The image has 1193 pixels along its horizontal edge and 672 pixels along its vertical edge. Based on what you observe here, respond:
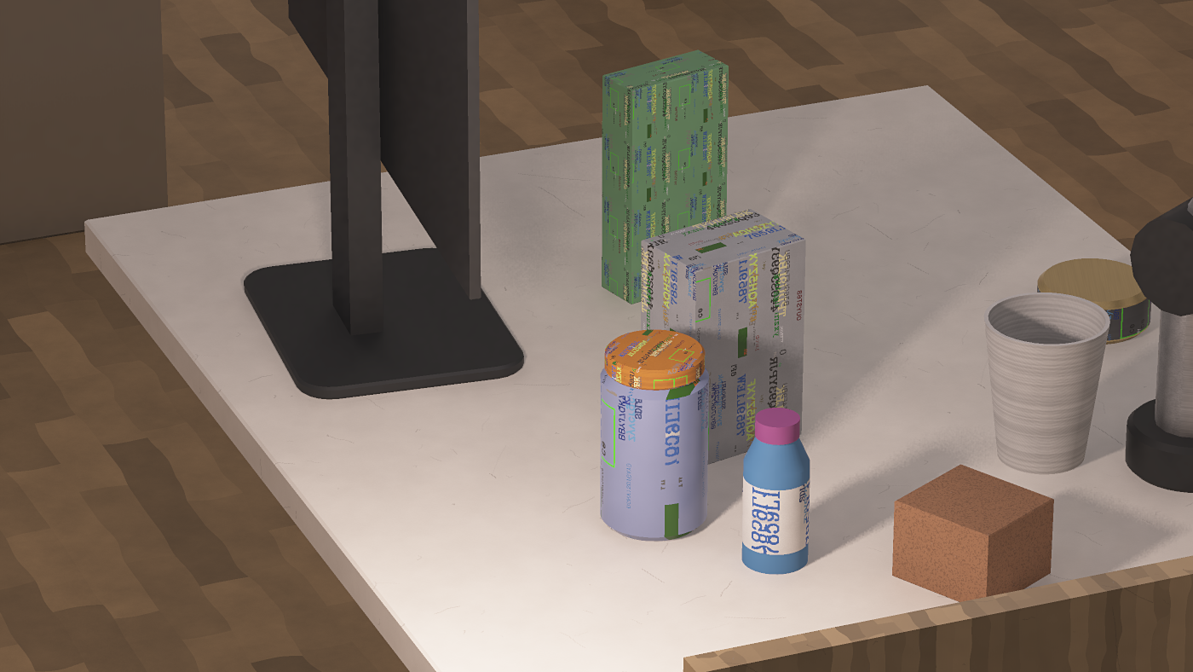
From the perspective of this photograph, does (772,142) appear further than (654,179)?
Yes

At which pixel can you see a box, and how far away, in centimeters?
(733,315), 352.4 centimeters

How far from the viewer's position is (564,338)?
3.746m

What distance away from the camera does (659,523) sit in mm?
3444

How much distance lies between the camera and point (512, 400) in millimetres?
3653

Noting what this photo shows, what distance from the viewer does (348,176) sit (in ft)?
12.051

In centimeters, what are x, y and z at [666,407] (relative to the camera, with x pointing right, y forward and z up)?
(4.7, 340.7, -4.8)

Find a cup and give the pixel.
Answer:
[1044, 378]

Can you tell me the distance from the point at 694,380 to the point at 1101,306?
437 millimetres

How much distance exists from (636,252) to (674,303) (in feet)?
0.879

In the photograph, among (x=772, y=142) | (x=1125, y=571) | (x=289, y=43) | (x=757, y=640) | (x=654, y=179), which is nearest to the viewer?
(x=1125, y=571)

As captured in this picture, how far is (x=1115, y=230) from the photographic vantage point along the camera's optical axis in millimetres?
5461

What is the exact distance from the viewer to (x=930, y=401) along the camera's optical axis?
3.654 m

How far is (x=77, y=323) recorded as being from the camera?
5243mm

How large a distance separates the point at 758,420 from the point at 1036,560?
0.210 metres

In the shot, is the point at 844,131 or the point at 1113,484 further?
the point at 844,131

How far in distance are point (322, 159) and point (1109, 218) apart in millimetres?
875

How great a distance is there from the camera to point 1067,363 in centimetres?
350.1

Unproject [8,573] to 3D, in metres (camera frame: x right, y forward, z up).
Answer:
(-0.551, 4.747, -0.222)
